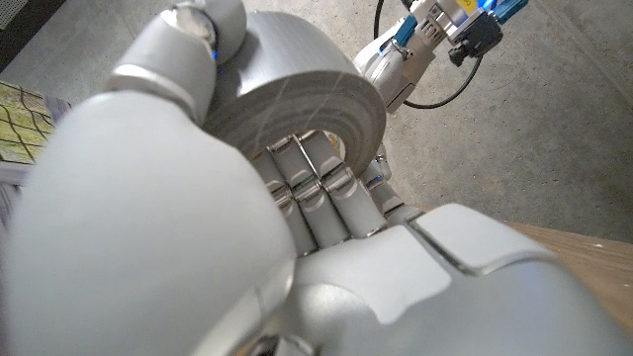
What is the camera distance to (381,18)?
0.728 m

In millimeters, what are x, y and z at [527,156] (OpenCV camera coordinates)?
(626, -72, 638)

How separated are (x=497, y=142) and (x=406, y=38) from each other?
63.2 centimetres

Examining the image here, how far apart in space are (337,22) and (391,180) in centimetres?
52.7

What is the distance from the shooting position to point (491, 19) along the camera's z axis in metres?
0.194

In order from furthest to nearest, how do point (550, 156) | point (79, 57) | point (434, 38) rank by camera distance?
point (79, 57) → point (550, 156) → point (434, 38)

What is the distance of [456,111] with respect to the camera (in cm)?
67.9

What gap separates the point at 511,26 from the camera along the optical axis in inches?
25.76

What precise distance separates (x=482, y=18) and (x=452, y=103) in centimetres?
57.1

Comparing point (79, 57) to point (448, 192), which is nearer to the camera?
point (448, 192)

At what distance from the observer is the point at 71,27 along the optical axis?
993 millimetres

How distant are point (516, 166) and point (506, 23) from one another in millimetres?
395

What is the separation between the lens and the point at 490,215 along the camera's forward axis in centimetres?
65.3

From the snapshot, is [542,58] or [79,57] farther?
[79,57]

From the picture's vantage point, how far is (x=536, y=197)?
63.1cm

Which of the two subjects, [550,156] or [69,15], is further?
[69,15]

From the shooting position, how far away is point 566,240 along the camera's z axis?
18.4 cm

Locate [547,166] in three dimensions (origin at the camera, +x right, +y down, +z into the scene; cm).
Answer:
(67.3, -4.5, 62.8)

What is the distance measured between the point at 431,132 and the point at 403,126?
0.286 ft

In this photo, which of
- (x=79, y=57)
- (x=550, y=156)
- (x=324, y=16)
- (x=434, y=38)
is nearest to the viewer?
(x=434, y=38)

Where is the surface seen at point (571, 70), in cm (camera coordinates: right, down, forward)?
(73.3, -29.3, 62.2)

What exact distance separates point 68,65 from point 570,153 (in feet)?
6.233

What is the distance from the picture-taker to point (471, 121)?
67.0 centimetres
